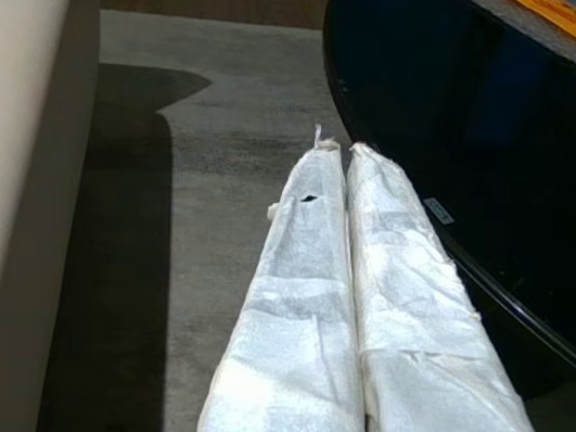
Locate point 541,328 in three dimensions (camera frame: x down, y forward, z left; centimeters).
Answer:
(6.8, 42.7, -15.3)

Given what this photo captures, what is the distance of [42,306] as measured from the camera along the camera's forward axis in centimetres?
58.9

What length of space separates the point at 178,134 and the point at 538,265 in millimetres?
825

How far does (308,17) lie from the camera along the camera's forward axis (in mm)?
1556

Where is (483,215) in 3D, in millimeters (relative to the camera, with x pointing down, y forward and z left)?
(0, 496, -136)

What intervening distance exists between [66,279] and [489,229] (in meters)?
0.628

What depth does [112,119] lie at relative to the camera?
3.913 feet

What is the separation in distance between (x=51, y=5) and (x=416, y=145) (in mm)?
339

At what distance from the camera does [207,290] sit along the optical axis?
3.152 ft

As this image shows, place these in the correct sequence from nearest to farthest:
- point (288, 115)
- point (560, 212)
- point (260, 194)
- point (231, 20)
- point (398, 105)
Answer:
point (560, 212)
point (398, 105)
point (260, 194)
point (288, 115)
point (231, 20)

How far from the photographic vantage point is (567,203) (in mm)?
523

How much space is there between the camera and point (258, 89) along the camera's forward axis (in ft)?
4.356

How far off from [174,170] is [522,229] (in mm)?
728

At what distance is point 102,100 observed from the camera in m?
1.228

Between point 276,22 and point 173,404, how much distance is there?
37.44 inches

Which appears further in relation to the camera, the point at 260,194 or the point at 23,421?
the point at 260,194

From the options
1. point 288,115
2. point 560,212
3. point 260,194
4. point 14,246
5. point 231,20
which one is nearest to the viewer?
point 14,246

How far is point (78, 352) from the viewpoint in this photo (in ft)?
2.812

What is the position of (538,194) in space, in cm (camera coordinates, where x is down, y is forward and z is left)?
(-1.5, 52.3, -18.5)

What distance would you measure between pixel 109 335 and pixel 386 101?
49.7cm

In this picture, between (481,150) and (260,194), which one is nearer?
(481,150)

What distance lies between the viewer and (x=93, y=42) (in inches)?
34.50
